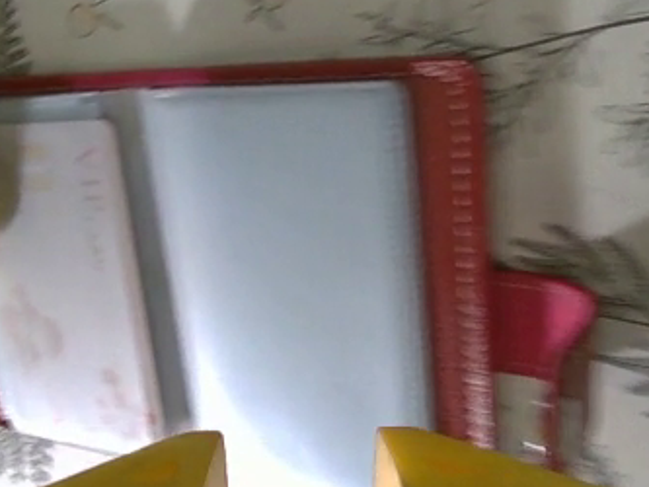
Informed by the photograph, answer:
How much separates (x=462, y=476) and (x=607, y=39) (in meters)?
0.081

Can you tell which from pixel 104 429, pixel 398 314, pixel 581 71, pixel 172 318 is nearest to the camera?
pixel 581 71

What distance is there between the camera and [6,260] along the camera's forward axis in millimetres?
199

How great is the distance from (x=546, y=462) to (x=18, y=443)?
0.165 m

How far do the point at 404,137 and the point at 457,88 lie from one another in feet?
0.042

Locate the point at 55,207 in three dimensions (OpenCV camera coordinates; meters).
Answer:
(-0.066, -0.009, 0.185)

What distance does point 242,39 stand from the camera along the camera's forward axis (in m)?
0.156

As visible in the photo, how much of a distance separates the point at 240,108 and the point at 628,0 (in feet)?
0.241

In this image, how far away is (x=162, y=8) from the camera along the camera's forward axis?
0.163 m

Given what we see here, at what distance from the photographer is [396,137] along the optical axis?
138mm

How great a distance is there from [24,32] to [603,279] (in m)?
0.145

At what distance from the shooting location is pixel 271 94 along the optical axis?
0.147 meters

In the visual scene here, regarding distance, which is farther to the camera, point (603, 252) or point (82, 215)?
point (82, 215)

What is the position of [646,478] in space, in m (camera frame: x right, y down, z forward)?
(0.060, 0.044, 0.149)

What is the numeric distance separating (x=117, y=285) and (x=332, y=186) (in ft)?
0.217

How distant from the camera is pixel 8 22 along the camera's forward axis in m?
0.185

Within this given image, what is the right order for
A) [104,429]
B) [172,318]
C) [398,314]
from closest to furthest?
[398,314] < [172,318] < [104,429]

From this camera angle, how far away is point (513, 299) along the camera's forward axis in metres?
0.146

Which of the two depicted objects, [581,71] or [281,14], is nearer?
[581,71]

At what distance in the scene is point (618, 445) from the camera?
14.9 centimetres

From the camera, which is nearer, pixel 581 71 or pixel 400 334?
pixel 581 71

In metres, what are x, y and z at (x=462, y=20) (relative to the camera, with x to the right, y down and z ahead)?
(0.025, -0.040, 0.135)

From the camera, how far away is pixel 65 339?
0.198 metres
